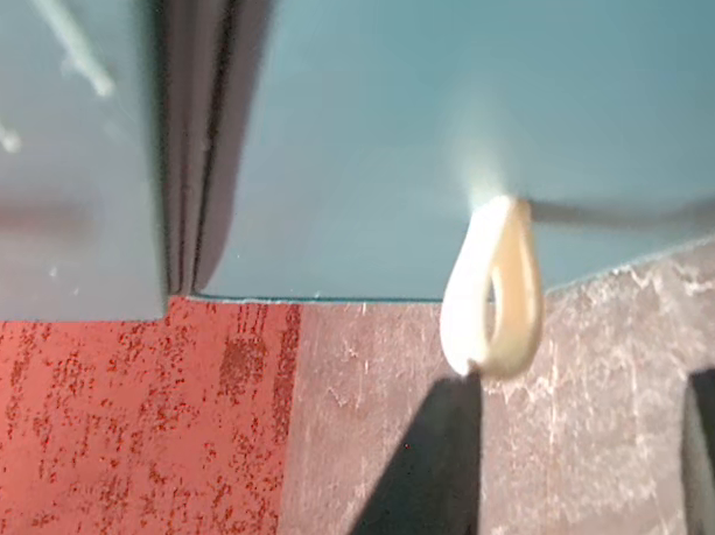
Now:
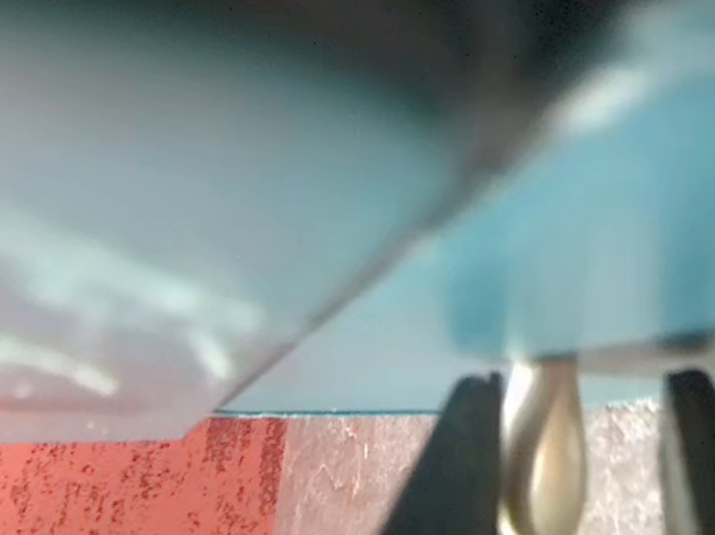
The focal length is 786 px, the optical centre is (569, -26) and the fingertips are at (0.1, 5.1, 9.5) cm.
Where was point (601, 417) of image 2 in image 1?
[572, 290]
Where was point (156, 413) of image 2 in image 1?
[104, 238]
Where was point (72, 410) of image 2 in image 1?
[19, 230]
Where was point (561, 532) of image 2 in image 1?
[516, 352]
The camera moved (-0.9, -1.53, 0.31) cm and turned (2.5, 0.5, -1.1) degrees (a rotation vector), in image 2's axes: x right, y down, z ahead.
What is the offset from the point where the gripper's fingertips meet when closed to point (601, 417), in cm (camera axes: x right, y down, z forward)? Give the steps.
Match in image 1: (572, 290)
Lens distortion: small, but non-square pixels can throw off triangulation
Depth by eye: about 16.3 cm
Right of the camera: about 0.7 cm
Down from the camera: about 8.6 cm
Offset = (right, down, depth) - fingertips = (0.7, 8.6, 16.3) - (0.1, 5.1, 9.5) = (0.6, 3.5, 6.8) cm
Would the fingertips close on that exact spot? no
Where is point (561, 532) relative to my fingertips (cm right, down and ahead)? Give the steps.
Match in image 1: (516, 352)
Lens distortion: small
With the camera's turn undone = (516, 352) rotated by (-2.5, -0.5, 1.1) degrees = (500, 394)
Disparity in y = 394 - 532 = -138 px
Pixels from centre = 394 - (-26) = 420 px
Depth = (focal length * move down - pixels from centre * move ahead) / disparity = (786 * (-1.53) - 420 * 0.31) / (-138) = (-1202.58 - 130.2) / (-138) = -1332.78 / (-138) = 9.7 cm
Right of the camera: about -0.1 cm
Down from the camera: about 6.4 cm
Offset = (right, down, depth) - fingertips = (-0.1, 6.4, 9.7) - (0.1, 5.1, 9.5) = (-0.2, 1.3, 0.2) cm
Would the fingertips close on that exact spot? maybe
